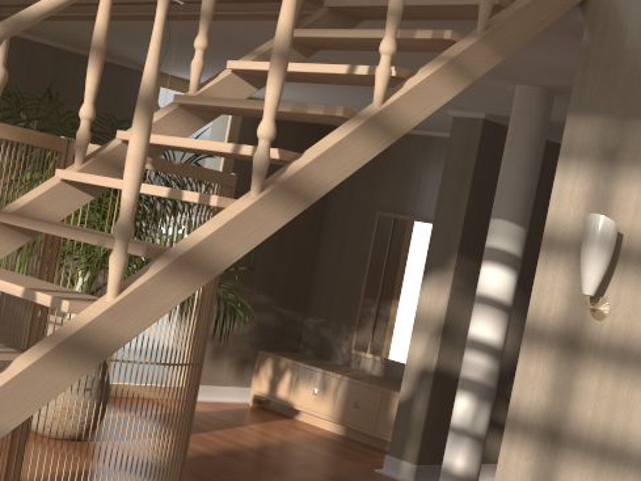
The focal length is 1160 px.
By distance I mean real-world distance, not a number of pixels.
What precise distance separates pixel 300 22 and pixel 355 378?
4.48 metres

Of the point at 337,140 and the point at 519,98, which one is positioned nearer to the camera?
the point at 337,140

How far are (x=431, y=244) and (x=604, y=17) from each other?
11.4 ft

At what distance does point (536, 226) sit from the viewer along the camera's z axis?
7.94 m

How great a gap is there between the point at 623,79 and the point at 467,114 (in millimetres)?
3377

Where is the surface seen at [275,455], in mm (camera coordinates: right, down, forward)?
(-290, 1401, 7502)

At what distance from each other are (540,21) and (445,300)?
3.55 metres

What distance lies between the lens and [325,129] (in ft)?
31.8

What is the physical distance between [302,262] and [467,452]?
157 inches

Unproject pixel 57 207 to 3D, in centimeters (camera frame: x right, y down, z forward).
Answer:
(-88, -11, 390)

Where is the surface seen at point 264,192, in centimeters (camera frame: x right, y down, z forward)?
(-16, -14, 330)

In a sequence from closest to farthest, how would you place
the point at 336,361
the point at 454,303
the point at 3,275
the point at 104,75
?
the point at 3,275 → the point at 454,303 → the point at 104,75 → the point at 336,361

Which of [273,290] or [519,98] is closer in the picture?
[519,98]

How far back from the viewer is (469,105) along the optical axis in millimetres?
7126

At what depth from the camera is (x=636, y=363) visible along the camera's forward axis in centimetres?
391

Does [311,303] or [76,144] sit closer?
[76,144]

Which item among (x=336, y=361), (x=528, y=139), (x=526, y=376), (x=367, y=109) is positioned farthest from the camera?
(x=336, y=361)

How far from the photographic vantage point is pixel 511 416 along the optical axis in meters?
4.23

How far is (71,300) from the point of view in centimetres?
301

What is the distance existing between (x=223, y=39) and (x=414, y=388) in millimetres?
2602

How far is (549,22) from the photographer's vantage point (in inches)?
161

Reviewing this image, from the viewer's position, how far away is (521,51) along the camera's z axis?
200 inches

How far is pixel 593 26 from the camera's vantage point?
166 inches
